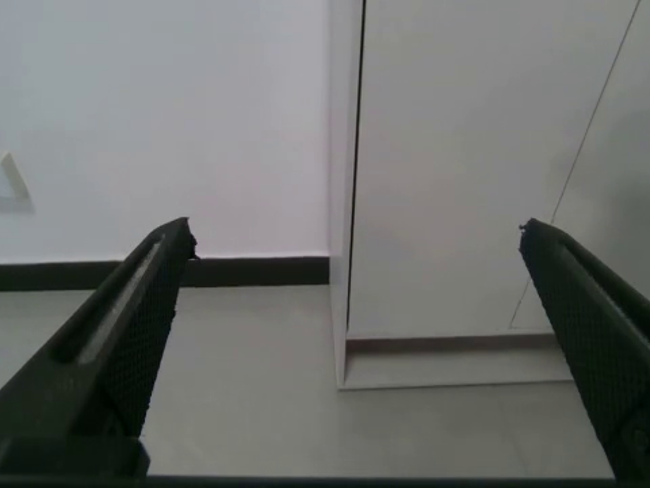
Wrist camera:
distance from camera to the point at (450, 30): 33.4cm
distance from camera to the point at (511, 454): 56.8cm
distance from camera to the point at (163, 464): 53.7cm
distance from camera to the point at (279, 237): 70.6cm
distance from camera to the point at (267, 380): 63.1cm
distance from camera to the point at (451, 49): 34.2cm
